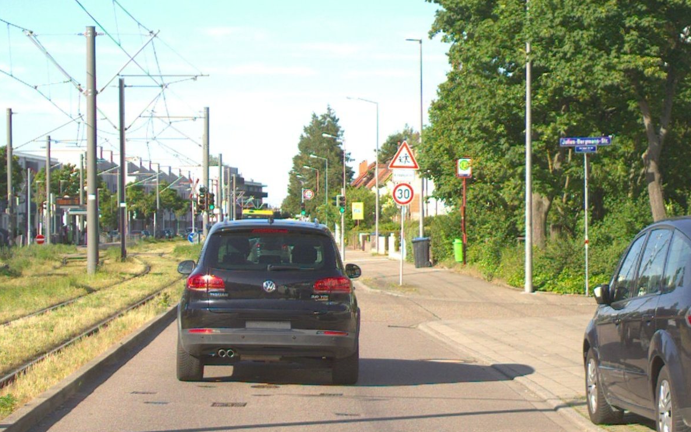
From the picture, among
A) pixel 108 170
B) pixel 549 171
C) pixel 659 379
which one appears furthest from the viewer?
pixel 108 170

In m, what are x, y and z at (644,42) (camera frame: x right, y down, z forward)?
(6.86, -3.94, 46.07)

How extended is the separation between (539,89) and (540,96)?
0.15m

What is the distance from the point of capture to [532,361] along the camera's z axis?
2429cm

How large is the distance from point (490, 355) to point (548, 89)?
2343 cm

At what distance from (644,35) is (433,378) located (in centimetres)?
2528

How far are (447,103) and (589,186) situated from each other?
6299 millimetres

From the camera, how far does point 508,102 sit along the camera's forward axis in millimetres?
50191

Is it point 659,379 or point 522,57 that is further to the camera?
point 522,57

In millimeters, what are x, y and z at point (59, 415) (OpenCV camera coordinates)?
(-2286, 1587, 15949)

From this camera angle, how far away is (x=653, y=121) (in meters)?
52.1

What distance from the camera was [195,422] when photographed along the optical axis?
52.5ft

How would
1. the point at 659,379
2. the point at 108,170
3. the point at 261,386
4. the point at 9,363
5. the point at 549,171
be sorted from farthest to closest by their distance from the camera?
the point at 108,170, the point at 549,171, the point at 9,363, the point at 261,386, the point at 659,379

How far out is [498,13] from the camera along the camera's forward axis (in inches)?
1993

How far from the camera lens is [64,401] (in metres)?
16.3

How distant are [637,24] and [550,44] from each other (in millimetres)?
3079

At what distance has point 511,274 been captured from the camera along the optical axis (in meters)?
53.5

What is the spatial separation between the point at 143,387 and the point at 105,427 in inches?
157

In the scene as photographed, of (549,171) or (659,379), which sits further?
(549,171)

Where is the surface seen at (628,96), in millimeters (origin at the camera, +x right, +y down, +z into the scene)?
(7587, -3192, 53834)

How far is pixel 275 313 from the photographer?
1910 centimetres

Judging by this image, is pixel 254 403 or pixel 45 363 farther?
pixel 45 363

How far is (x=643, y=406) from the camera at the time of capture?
16227 millimetres
